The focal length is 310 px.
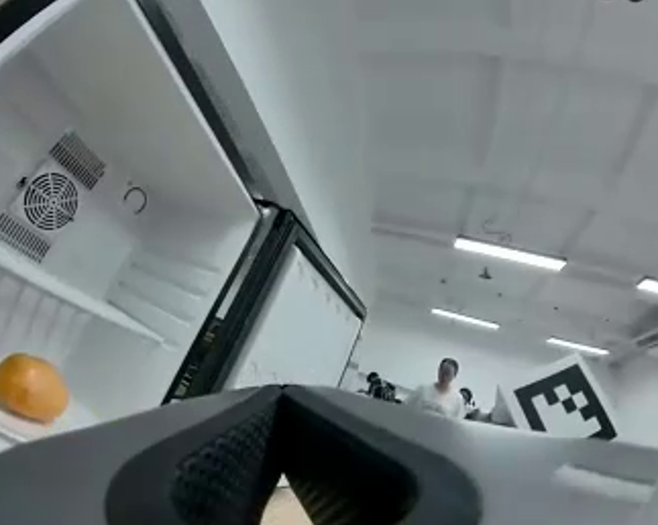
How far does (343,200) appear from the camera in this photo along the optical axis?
316.0cm

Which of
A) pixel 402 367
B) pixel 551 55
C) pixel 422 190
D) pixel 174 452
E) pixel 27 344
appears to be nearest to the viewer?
pixel 174 452

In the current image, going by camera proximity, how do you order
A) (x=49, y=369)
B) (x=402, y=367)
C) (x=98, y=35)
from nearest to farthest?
(x=98, y=35) → (x=49, y=369) → (x=402, y=367)

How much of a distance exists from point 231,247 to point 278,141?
155.6 centimetres

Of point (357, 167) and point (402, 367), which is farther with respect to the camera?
point (402, 367)

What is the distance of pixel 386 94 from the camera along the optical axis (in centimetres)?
282.5

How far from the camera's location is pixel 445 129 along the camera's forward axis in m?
2.966

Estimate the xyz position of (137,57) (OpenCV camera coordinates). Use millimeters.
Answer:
(-183, -201, 228)

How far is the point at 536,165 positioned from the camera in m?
2.921

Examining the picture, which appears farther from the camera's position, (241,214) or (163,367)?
(241,214)

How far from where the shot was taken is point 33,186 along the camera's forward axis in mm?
287

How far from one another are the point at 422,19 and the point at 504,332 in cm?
606.6

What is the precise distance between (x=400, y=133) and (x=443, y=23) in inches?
50.43

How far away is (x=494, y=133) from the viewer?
9.172ft

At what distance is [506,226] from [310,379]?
418.1 centimetres

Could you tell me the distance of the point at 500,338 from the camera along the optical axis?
6.105m

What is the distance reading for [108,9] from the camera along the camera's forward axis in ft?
0.581

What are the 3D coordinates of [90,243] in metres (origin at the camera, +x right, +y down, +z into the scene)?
(-0.368, -0.025, 0.393)

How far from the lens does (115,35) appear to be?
0.668 ft

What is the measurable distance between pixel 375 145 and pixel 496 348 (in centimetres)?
498.6

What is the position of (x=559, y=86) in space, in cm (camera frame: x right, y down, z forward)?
(201.0, -144.2, 211.5)

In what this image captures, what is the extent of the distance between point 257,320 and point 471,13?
2.751 m

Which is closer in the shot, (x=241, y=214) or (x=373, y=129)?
(x=241, y=214)
